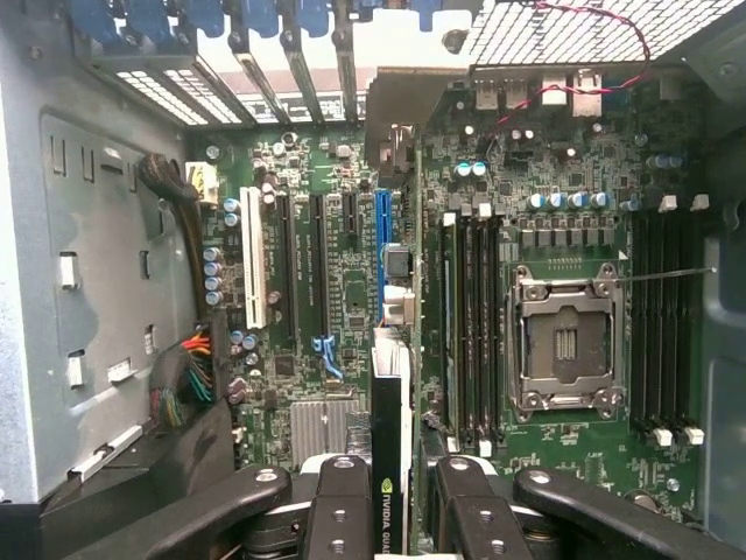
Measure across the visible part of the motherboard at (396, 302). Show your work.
True size: about 31.5 cm
Edge pixels: (208, 304), (698, 300)
Size in the image = sqrt((698 - 208)^2 + (304 - 300)^2) = 490 px
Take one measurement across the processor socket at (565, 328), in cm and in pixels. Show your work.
True size: about 8.3 cm
Edge pixels: (565, 280), (565, 408)
Size in the image = 408 - 280 = 128 px
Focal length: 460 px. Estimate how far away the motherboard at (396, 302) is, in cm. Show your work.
Distance = focal length * true size / size in the image = 460 * 31.5 / 490 = 29.6 cm
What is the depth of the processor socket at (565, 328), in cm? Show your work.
Distance = focal length * true size / size in the image = 460 * 8.3 / 128 = 29.8 cm
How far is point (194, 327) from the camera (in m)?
0.273
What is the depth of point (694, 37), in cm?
22.1
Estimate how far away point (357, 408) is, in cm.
29.6
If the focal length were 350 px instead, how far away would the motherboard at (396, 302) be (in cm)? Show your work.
Distance = focal length * true size / size in the image = 350 * 31.5 / 490 = 22.5 cm
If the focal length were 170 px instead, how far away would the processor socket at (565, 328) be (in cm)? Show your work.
Distance = focal length * true size / size in the image = 170 * 8.3 / 128 = 11.0 cm
